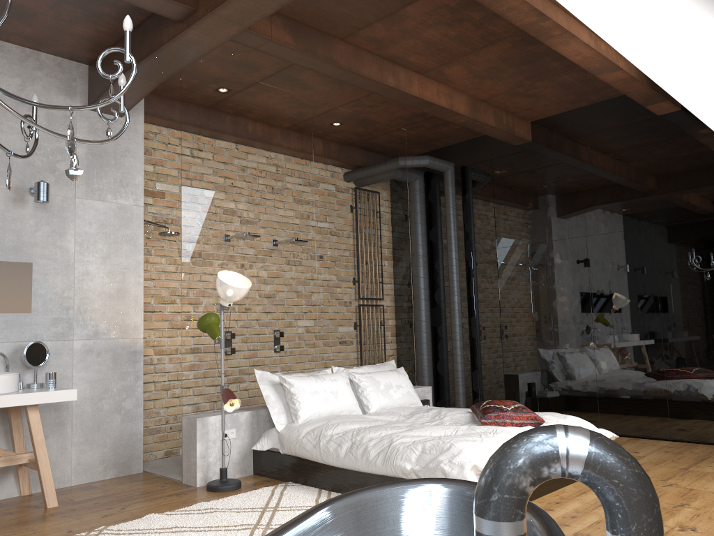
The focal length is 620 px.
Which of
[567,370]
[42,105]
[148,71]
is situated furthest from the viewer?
[567,370]

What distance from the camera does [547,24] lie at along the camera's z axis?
4080 millimetres

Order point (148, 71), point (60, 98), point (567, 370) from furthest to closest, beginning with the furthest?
point (567, 370) > point (60, 98) > point (148, 71)

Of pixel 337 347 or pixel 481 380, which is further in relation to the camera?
pixel 481 380

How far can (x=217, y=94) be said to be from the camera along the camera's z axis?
17.2 feet

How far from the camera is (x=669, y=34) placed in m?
1.06

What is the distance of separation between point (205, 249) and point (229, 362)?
3.10 ft

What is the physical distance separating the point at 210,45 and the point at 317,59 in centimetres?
83

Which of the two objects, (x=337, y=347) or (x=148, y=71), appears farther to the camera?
(x=337, y=347)

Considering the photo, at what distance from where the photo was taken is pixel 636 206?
6.05 m

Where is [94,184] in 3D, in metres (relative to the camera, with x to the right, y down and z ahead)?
(-2.15, -0.68, 5.06)

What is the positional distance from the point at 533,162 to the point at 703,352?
2595 mm

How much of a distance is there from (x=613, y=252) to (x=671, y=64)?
5519 mm

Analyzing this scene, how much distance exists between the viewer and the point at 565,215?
6.57 meters

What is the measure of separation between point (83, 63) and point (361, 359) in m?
3.63

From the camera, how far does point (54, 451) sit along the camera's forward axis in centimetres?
465

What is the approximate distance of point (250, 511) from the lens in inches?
151

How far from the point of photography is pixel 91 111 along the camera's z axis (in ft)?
16.7

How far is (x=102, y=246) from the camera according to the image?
16.6 feet

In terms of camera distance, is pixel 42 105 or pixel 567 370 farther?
pixel 567 370

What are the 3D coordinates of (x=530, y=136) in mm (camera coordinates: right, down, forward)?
(1938, -1464, 6889)

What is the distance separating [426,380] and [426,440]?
141 inches

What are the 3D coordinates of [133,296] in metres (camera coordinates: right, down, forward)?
(-1.88, 0.24, 5.20)
